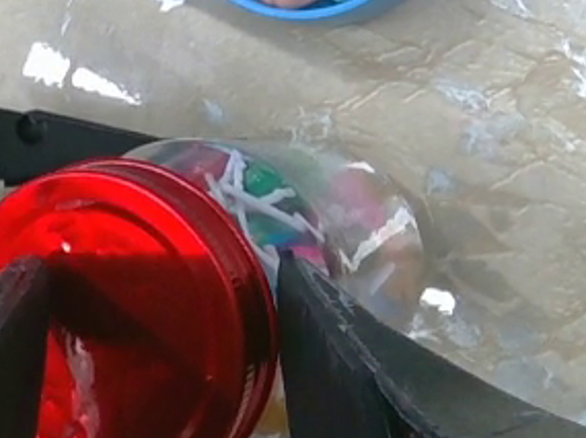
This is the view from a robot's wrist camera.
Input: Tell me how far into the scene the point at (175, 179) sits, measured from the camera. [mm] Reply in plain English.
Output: Looking through the camera, the point at (175, 179) is about 146 millimetres away.
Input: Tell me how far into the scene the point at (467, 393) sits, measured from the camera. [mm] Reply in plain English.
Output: Looking through the camera, the point at (467, 393) is about 96 millimetres away.
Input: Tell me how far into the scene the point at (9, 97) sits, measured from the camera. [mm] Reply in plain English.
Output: Looking through the camera, the point at (9, 97) is about 292 millimetres away.
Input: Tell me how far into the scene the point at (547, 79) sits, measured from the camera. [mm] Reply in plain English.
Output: Looking through the camera, the point at (547, 79) is about 247 millimetres away.
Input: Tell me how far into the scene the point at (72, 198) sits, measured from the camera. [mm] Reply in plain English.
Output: Looking through the camera, the point at (72, 198) is about 141 millimetres away.
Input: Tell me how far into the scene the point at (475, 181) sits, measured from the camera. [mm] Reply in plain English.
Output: Looking through the camera, the point at (475, 181) is about 256 millimetres away.
